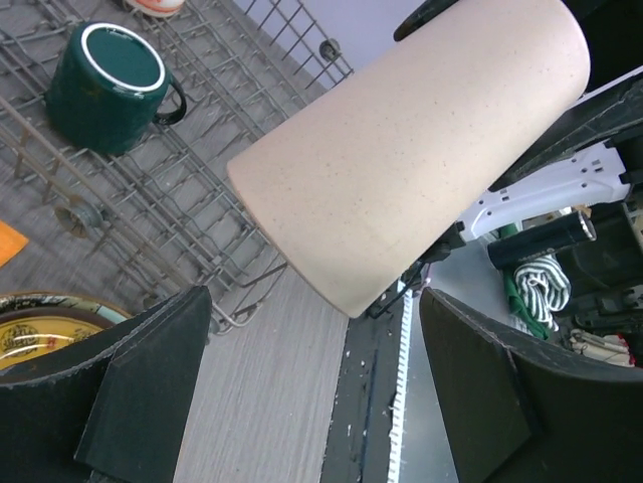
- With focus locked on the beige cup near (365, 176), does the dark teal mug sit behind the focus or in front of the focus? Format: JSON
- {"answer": "behind the focus"}
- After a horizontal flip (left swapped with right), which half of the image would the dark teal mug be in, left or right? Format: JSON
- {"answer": "right"}
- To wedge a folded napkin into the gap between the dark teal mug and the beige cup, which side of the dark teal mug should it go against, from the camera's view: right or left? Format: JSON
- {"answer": "right"}
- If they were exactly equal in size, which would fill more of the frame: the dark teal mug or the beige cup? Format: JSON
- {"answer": "the beige cup"}
